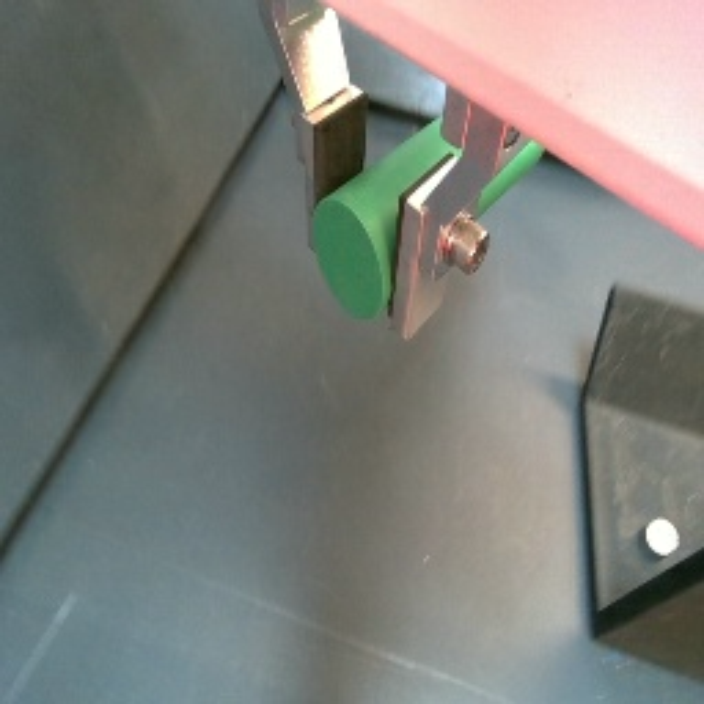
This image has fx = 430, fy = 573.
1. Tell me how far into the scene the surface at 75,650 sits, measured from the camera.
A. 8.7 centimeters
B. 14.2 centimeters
B
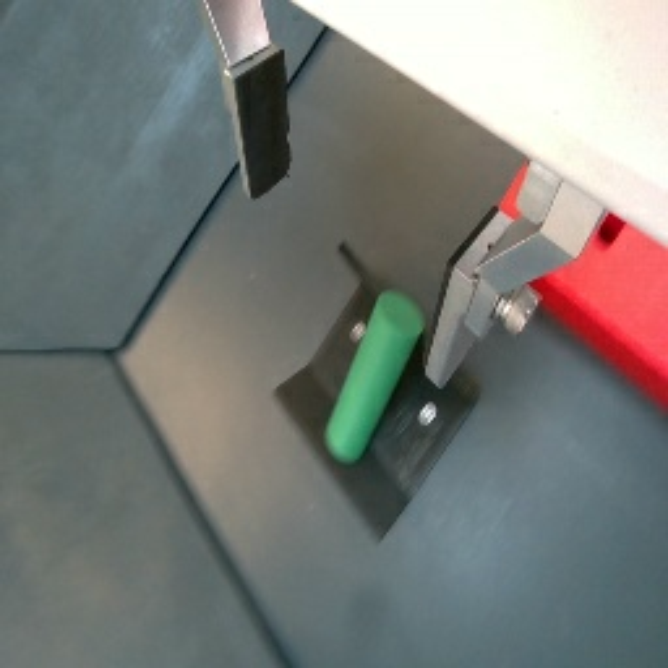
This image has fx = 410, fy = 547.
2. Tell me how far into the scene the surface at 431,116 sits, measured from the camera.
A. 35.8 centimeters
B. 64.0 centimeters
A
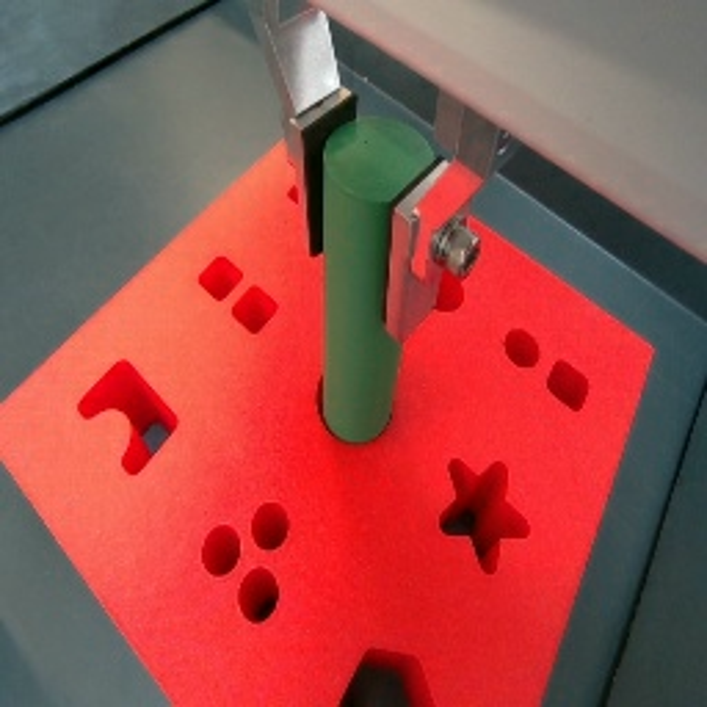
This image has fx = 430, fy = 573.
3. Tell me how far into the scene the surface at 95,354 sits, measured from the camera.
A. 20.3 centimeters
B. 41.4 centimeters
A
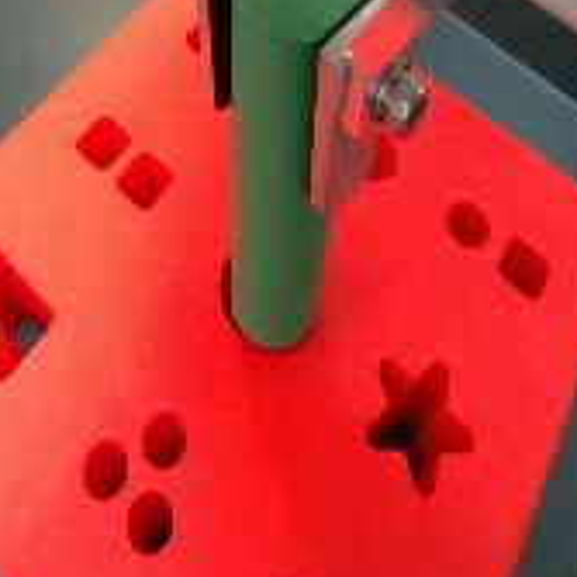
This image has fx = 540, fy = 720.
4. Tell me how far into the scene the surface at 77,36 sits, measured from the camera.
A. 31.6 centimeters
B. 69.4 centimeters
A
